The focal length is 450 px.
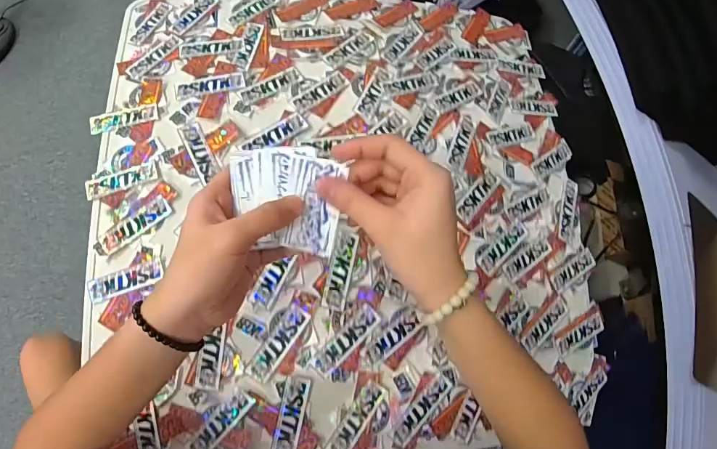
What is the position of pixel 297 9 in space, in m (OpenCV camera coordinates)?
(-0.068, -0.294, 0.556)

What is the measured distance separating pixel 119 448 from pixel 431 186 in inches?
14.22

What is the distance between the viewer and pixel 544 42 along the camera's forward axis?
1225 millimetres

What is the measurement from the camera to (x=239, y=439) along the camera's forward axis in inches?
14.79

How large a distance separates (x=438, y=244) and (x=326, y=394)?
21.1 centimetres

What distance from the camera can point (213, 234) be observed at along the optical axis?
0.261 metres

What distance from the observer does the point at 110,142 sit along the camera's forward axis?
44.3 cm

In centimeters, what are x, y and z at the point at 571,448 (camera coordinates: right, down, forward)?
(18.6, 17.1, 30.1)

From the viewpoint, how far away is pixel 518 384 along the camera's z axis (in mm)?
304

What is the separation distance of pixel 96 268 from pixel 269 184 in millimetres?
233

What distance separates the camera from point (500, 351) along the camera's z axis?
303 millimetres

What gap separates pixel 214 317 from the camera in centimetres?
27.9

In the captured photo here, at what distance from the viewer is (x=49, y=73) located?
0.981m

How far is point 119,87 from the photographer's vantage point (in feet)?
1.529

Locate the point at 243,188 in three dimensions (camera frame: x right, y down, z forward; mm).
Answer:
(-79, -25, 304)

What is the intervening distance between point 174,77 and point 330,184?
307 mm
